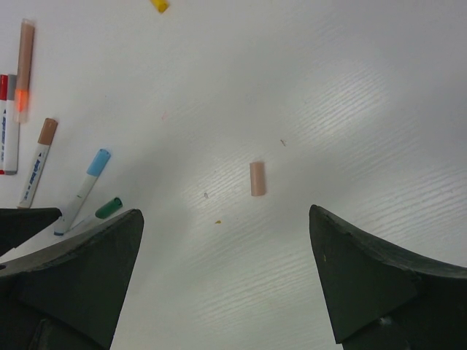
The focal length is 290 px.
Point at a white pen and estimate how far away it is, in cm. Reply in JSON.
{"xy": [63, 224], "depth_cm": 34.0}
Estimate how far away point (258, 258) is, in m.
0.275
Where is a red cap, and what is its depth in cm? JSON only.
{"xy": [4, 78], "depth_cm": 34.1}
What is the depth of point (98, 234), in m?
0.105
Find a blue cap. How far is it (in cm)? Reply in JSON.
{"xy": [103, 156], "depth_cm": 31.4}
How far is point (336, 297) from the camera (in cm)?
10.9
